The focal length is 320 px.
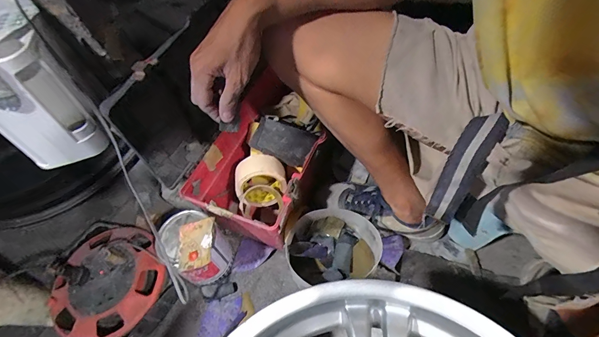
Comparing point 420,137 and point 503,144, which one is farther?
point 420,137

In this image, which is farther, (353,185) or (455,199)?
(353,185)

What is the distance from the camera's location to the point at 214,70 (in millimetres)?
367

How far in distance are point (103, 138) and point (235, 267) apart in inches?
13.27

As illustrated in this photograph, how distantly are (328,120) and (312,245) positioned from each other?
26.2 centimetres

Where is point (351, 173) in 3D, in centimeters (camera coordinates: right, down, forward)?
(12.0, 1.2, 73.5)

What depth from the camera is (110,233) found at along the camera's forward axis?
1.995 ft

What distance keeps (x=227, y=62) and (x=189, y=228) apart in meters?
0.308

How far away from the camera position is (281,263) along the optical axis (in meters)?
0.628

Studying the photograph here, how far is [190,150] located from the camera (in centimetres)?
59.0

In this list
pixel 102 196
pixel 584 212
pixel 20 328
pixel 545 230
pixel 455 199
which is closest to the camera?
pixel 584 212

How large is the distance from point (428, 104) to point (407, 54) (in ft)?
0.232

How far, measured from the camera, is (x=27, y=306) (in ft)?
1.802

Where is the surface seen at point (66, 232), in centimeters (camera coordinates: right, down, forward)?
(-52.0, 14.2, 70.8)

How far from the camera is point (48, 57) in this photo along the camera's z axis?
36.1 centimetres

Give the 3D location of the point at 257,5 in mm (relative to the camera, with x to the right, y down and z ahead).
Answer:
(-46, -179, 347)

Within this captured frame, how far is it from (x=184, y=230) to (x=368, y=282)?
32.1cm

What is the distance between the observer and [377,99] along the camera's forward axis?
422 mm

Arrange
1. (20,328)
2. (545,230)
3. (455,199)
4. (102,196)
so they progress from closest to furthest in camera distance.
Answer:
(545,230) < (455,199) < (20,328) < (102,196)

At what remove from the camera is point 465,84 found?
1.297 ft

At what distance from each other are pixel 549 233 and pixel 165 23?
42.15 inches

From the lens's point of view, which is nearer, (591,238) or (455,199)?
(591,238)

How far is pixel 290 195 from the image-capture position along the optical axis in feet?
1.798
